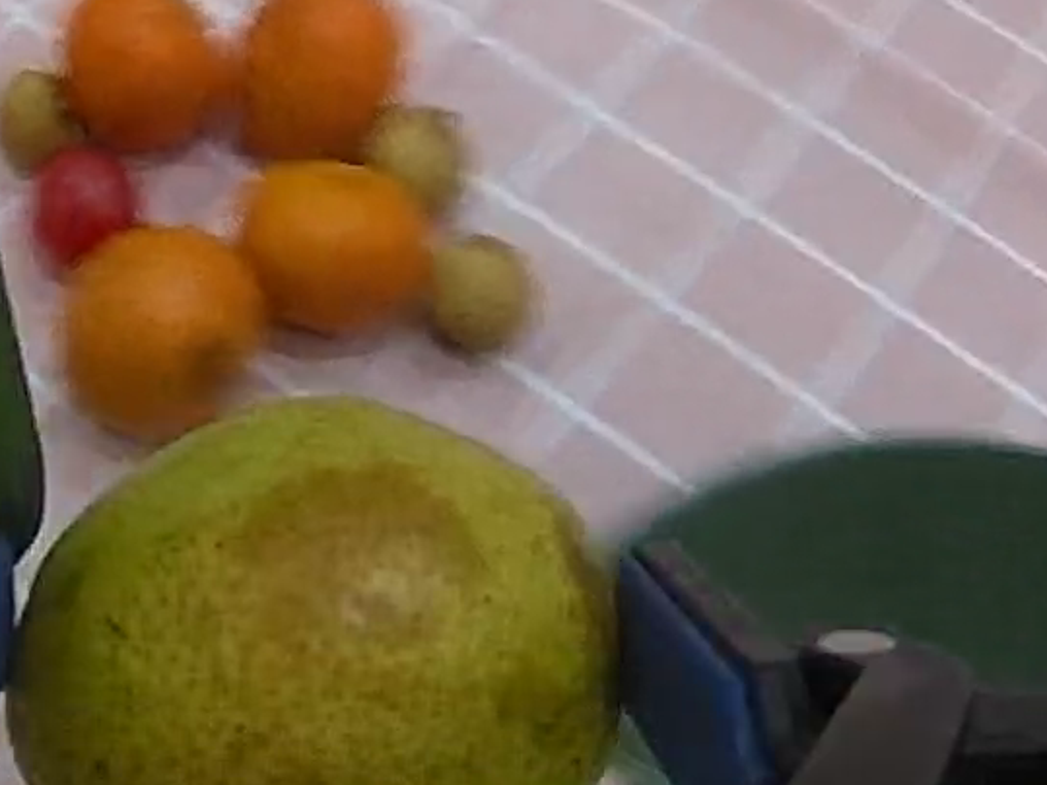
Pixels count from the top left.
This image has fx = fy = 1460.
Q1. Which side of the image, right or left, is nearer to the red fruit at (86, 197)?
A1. left

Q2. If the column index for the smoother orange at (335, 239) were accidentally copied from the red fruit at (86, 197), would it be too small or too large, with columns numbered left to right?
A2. too small

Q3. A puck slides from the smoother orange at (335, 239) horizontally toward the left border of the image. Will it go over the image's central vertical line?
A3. no

